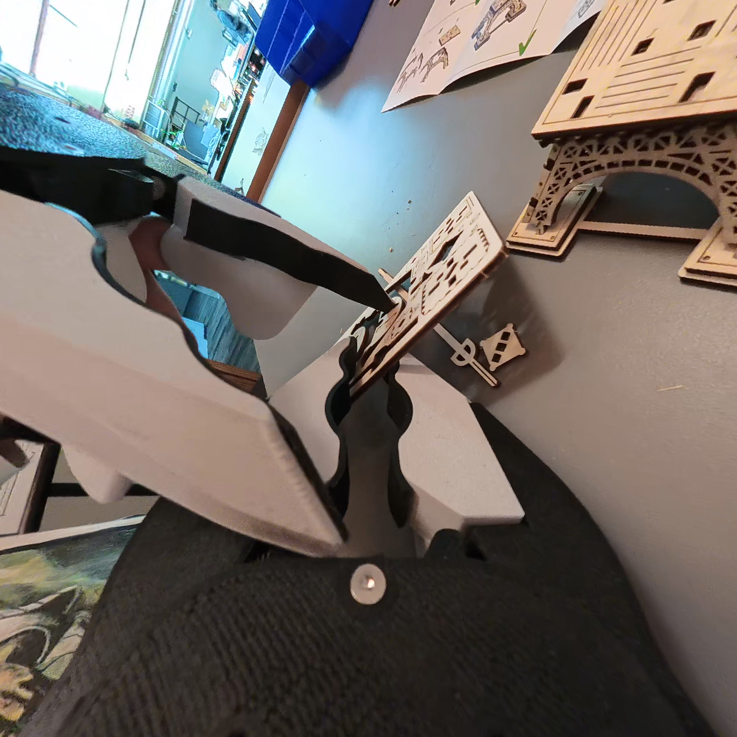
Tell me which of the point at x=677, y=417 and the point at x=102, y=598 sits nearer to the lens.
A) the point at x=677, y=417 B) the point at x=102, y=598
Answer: B) the point at x=102, y=598
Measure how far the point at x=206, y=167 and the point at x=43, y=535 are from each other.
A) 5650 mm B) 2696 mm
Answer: A) 5650 mm
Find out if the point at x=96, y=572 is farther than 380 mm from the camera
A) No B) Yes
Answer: A) No
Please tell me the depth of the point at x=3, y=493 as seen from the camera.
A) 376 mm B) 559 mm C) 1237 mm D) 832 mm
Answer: A) 376 mm
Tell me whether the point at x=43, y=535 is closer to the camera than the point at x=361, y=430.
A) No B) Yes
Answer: A) No
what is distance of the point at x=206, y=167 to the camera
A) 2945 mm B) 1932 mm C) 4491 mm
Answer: C) 4491 mm
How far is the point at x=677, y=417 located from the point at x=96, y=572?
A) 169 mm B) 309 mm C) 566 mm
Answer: B) 309 mm
